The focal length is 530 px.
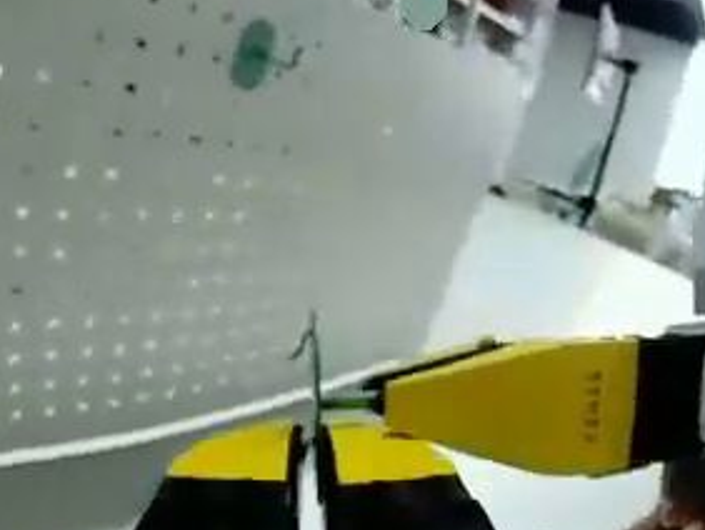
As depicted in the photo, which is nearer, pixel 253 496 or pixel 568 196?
pixel 253 496

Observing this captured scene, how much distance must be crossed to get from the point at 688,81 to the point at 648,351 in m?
5.635

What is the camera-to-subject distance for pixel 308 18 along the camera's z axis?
324 millimetres

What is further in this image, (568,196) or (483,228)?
(568,196)

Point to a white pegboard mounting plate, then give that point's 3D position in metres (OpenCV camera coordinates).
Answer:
(43,186), at (-0.168, -0.038, 0.254)

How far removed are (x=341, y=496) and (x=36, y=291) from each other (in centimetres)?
27.0

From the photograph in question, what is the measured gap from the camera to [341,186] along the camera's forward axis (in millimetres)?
427

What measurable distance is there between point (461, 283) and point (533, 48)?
4.635m

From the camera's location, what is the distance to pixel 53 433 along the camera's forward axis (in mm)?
337

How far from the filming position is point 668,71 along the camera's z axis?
4.433 m

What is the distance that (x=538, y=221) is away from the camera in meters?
1.819

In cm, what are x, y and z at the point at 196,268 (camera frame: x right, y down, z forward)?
(-10.8, 0.4, 36.1)

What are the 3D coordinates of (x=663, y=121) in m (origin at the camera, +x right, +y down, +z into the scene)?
(3.129, -1.270, 4.498)

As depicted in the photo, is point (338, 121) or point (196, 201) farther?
point (338, 121)

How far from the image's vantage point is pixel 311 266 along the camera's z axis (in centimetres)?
44.8

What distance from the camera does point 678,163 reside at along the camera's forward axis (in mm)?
4418

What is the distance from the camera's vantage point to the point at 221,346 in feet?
1.369

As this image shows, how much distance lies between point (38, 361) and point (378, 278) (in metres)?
0.328

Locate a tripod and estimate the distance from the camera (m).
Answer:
[613, 128], 2.049 m

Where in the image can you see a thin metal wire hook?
[316,373]
